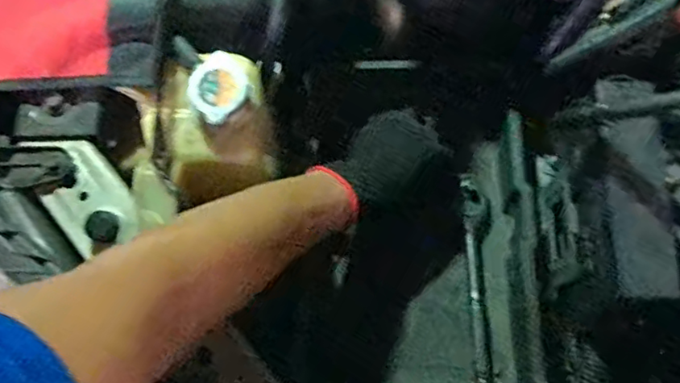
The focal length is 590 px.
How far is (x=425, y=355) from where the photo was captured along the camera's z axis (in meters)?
0.551

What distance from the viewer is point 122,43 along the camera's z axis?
450 mm

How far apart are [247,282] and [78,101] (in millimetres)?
216

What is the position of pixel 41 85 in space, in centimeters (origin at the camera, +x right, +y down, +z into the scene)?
(-23.5, -8.4, 45.4)

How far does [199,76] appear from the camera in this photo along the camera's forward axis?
1.439ft

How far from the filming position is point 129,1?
1.462 feet

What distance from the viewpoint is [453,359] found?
547 mm

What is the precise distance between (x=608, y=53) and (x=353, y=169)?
0.785 feet

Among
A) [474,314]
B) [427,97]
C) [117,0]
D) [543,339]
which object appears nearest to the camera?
[117,0]

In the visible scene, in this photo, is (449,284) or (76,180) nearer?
(76,180)

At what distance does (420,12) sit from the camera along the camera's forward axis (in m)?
0.614

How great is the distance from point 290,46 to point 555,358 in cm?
41.8

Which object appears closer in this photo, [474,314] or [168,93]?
[168,93]

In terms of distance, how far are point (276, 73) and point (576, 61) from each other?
26.7 cm

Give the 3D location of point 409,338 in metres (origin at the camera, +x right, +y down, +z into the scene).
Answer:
(0.065, 0.138, 0.558)

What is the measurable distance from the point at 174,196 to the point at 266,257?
9.9cm

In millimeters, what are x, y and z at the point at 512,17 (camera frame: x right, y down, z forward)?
(174, -175, 597)

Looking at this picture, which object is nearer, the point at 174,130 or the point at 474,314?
the point at 174,130

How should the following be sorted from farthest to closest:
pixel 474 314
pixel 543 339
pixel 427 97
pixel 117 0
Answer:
1. pixel 427 97
2. pixel 474 314
3. pixel 543 339
4. pixel 117 0

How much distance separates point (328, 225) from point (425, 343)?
0.173 metres

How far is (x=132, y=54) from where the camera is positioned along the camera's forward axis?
17.66 inches

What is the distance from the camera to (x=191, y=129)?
1.489 ft

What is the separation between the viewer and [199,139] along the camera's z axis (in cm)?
45.4
